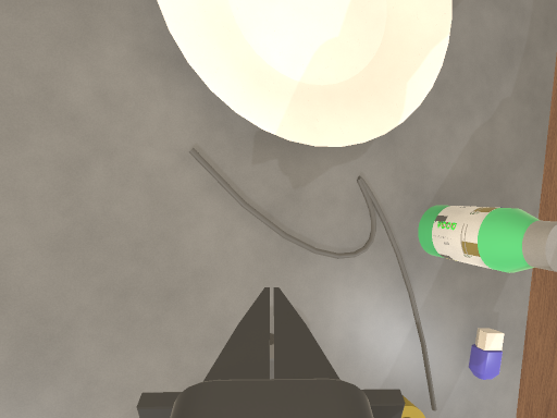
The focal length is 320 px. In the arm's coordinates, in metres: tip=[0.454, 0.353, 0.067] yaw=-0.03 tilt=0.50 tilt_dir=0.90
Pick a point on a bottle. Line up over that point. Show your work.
Bottle: pixel (490, 237)
Where the gripper would land: (246, 268)
Offset right in the image ≈ 0.147 m
Offset up in the image ≈ 0.022 m
Image right, in the arm's axes = (cos(yaw), sin(yaw)) = (cos(-0.03), sin(-0.03)) = (1.000, -0.030)
Image up, in the arm's axes = (-sin(yaw), cos(yaw)) = (0.030, 1.000)
Move = offset right × image right + offset up × image up = 0.147 × (1.000, -0.030) + 0.022 × (0.030, 1.000) = (0.148, 0.018) m
New position = tip + move = (0.454, 0.353) + (0.148, 0.018) = (0.602, 0.371) m
Length of the move = √(0.148² + 0.018²) = 0.149 m
Lined up to begin with (within 0.02 m)? 0.149 ≥ 0.02, so no
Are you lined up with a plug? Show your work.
Plug: pixel (486, 354)
Where the gripper would land: (246, 268)
Offset right in the image ≈ 0.212 m
Offset up in the image ≈ -0.090 m
Image right, in the arm's axes = (cos(yaw), sin(yaw)) = (cos(-0.03), sin(-0.03)) = (1.000, -0.030)
Image up, in the arm's axes = (-sin(yaw), cos(yaw)) = (0.030, 1.000)
Move = offset right × image right + offset up × image up = 0.212 × (1.000, -0.030) + (-0.090) × (0.030, 1.000) = (0.209, -0.096) m
New position = tip + move = (0.454, 0.353) + (0.209, -0.096) = (0.663, 0.257) m
Length of the move = √(0.209² + (-0.096)²) = 0.230 m
Lined up (within 0.02 m)? 0.230 ≥ 0.02, so no
